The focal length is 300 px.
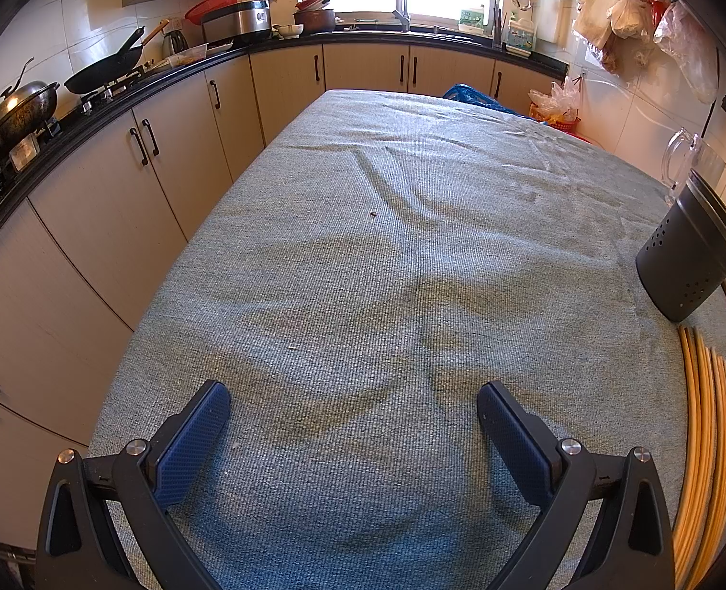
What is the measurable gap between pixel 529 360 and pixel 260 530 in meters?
0.133

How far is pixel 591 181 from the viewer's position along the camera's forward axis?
0.245 m

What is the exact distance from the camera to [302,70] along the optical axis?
1.013 metres

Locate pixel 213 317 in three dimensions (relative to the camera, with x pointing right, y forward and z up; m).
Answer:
(-0.072, 0.128, -0.011)

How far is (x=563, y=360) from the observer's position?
0.119m

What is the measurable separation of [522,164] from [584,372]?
0.216m

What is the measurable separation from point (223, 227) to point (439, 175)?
161mm

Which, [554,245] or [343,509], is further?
[554,245]

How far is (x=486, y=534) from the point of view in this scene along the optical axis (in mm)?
74

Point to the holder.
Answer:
(687, 257)

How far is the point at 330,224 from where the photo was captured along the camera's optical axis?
0.169 meters

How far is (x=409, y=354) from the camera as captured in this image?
0.121 m

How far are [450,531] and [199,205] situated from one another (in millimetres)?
1168

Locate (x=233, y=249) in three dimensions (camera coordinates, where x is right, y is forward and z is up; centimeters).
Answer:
(-7.4, 15.6, 2.6)

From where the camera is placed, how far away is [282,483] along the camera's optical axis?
8.7 centimetres

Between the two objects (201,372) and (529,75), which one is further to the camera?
(529,75)

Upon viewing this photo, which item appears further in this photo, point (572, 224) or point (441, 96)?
point (441, 96)

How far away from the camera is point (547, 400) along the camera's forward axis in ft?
0.351
